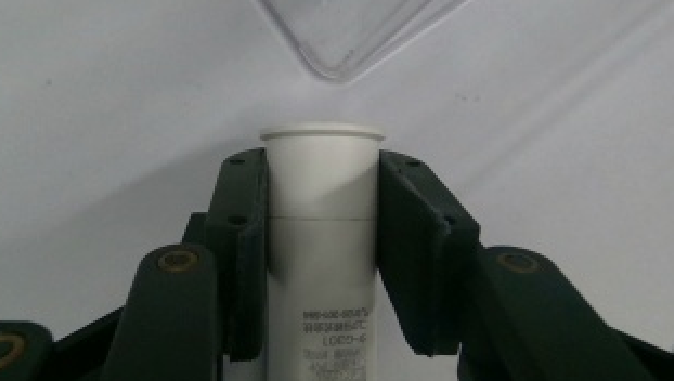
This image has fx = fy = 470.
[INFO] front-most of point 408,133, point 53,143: point 53,143
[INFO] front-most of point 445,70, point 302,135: point 302,135
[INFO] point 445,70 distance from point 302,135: 5.7 cm
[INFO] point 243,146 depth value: 11.2 cm
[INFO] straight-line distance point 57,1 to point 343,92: 7.1 cm
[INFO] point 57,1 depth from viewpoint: 10.2 cm
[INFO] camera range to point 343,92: 12.1 cm
